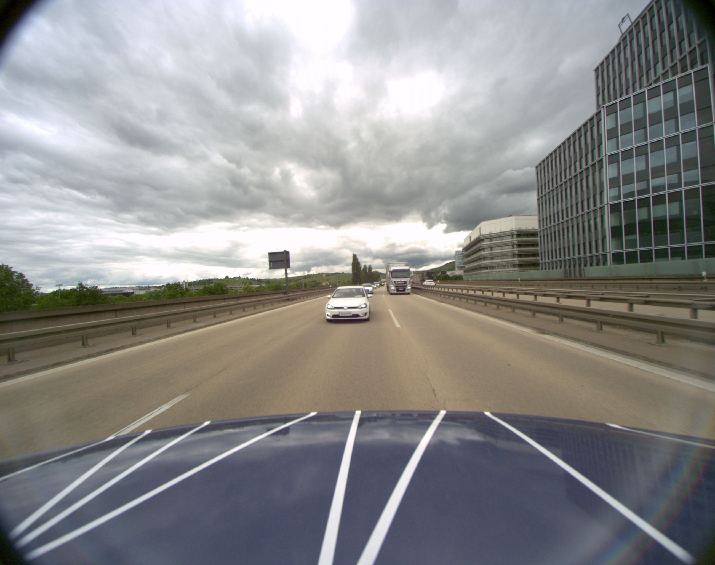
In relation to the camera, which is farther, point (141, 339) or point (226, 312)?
point (226, 312)

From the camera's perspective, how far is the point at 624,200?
42.3m

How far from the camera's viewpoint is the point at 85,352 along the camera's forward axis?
21.2ft

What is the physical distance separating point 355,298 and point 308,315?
4.06m

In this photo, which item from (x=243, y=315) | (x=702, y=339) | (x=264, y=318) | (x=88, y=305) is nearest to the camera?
(x=702, y=339)

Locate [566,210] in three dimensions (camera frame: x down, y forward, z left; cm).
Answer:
(-1629, 5512, -4561)

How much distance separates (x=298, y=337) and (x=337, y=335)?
1.27 meters

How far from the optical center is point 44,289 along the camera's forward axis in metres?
64.3

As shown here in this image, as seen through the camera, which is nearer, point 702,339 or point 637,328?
point 702,339

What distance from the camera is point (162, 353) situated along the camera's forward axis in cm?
663

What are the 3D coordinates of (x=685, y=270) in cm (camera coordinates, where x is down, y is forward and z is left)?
(-103, 1723, -2238)

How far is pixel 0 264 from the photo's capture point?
56667 mm

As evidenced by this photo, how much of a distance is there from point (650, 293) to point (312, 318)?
77.0 feet

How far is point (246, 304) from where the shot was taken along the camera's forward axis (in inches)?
557

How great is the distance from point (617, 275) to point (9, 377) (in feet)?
112

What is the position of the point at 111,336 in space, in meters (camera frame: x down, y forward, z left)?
(1.68, 8.15, 8.02)

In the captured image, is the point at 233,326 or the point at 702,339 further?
the point at 233,326

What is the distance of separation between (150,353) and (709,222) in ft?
211

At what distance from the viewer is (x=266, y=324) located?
10.7m

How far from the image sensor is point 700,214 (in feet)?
120

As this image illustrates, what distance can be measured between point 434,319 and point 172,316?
10177mm

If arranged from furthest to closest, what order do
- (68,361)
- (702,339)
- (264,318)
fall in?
(264,318), (68,361), (702,339)

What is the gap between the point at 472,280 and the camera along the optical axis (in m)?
57.7
